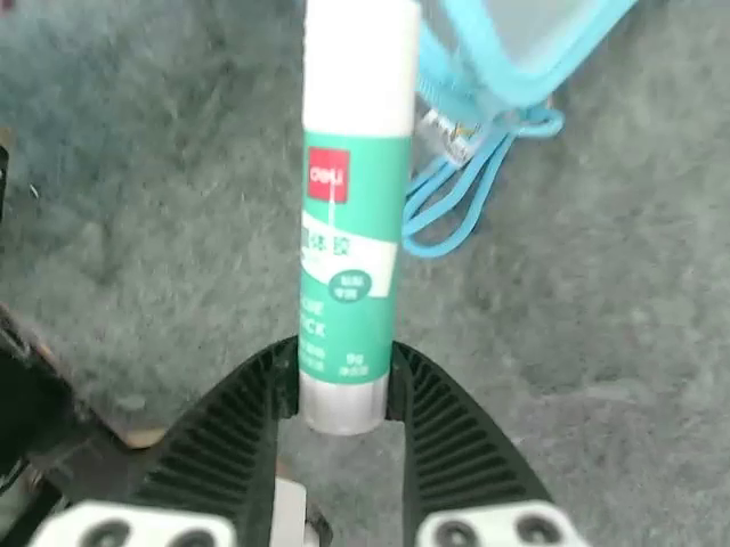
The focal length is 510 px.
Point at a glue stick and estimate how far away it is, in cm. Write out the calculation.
Position in the image: (348, 205)
Edges: (301, 214), (400, 219)
Apparent size = √((400 - 301)² + (219 - 214)²) = 99 px
Physical size ≈ 2.1 cm
Distance from the camera = focal length × physical size / apparent size = 510 × 2.1 / 99 = 10.8 cm
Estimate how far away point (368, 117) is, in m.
0.096
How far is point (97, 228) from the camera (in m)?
0.232
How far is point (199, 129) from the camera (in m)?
0.228
